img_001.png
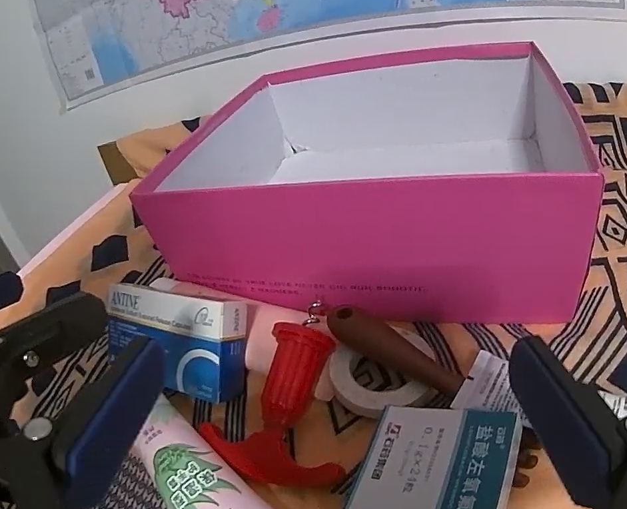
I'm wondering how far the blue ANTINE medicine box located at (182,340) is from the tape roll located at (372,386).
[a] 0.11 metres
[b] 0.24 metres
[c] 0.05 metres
[a]

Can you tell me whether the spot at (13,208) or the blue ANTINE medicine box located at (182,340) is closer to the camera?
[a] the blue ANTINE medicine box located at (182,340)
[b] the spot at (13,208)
[a]

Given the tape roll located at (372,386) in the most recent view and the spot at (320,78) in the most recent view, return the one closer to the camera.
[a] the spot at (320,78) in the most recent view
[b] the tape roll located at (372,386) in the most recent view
[b]

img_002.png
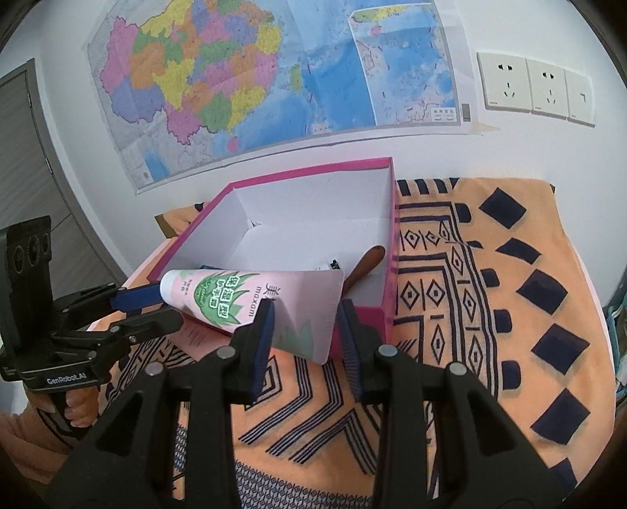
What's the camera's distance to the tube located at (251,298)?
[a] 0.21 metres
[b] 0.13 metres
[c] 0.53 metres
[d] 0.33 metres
[b]

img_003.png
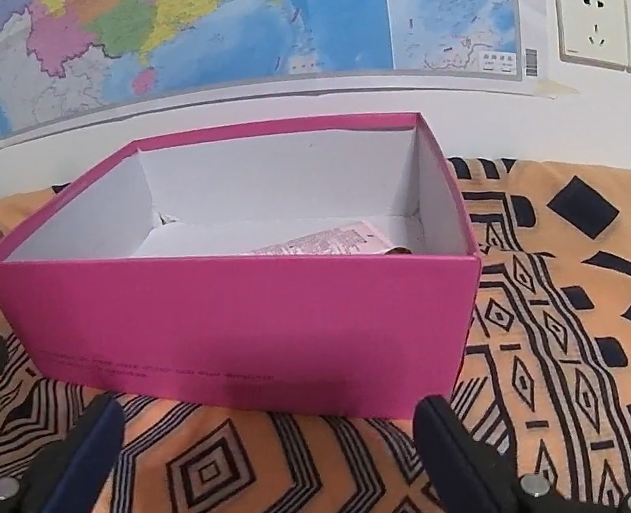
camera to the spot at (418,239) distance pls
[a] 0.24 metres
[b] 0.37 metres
[b]

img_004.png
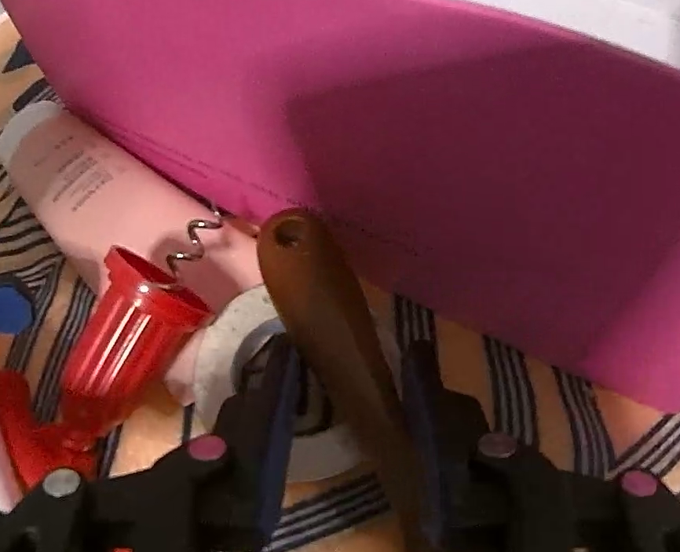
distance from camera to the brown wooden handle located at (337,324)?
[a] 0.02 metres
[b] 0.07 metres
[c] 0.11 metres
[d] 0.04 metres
[c]

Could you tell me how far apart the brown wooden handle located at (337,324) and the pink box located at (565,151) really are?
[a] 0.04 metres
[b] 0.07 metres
[b]

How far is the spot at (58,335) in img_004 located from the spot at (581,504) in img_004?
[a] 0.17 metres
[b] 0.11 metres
[a]

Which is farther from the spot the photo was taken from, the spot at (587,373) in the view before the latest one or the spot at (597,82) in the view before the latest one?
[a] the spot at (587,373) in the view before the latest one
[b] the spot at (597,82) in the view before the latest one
[b]

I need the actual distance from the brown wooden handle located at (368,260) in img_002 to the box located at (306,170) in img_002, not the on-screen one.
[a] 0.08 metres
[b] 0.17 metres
[b]

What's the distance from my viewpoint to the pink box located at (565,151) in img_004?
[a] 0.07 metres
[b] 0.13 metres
[a]

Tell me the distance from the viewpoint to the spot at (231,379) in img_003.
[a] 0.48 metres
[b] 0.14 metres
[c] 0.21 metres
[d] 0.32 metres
[c]

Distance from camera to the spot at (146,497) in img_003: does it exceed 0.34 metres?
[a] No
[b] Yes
[a]

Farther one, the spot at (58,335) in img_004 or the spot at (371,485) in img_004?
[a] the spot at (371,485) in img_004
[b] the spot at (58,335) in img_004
[b]

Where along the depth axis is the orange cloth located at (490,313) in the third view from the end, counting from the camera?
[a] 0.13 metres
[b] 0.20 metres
[b]

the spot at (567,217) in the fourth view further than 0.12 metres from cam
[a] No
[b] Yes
[a]

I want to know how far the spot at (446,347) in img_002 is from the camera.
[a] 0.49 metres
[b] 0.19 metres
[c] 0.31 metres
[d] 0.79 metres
[b]

